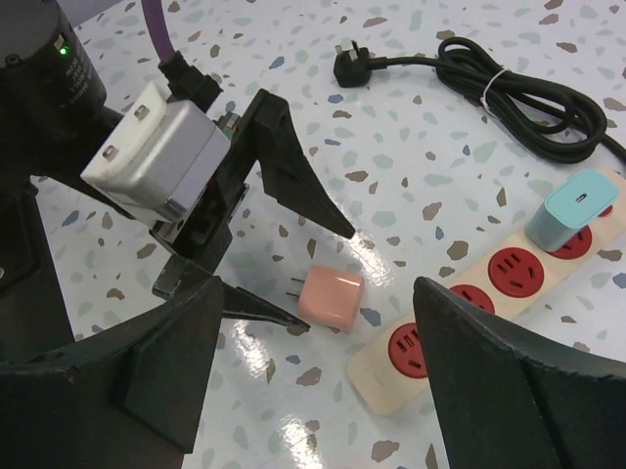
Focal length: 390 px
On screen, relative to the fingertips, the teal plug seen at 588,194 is higher.
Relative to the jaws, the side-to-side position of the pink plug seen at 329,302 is 0.8 centimeters right.
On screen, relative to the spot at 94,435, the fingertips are higher.
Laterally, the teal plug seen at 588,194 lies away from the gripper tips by 16.7 centimeters right.
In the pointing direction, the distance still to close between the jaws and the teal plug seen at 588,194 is 9.1 centimeters.
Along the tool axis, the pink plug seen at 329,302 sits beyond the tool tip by 6.6 centimeters.
